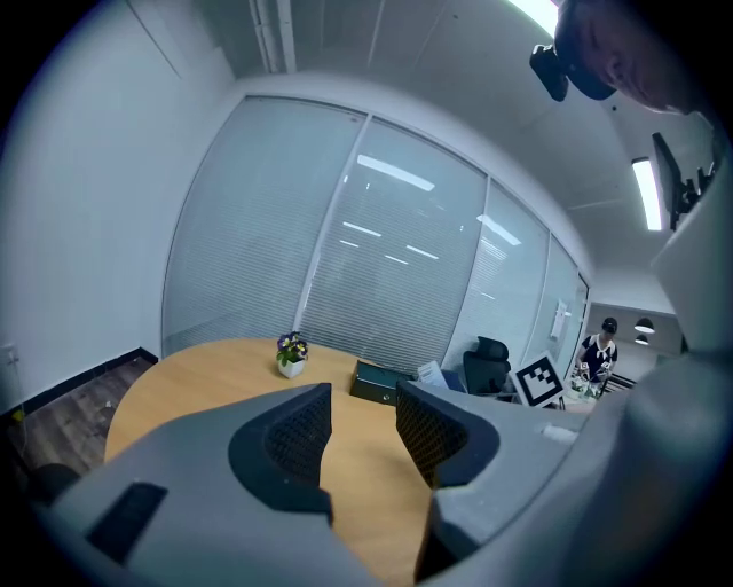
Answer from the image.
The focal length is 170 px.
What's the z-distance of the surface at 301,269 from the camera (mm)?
roughly 1020 mm
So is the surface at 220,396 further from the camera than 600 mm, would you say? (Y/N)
N
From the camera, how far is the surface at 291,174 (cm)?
roughly 95.6 cm
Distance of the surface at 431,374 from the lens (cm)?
roughly 26.4 cm
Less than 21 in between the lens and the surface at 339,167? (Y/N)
N
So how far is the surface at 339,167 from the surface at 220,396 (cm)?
roughly 130.6 cm
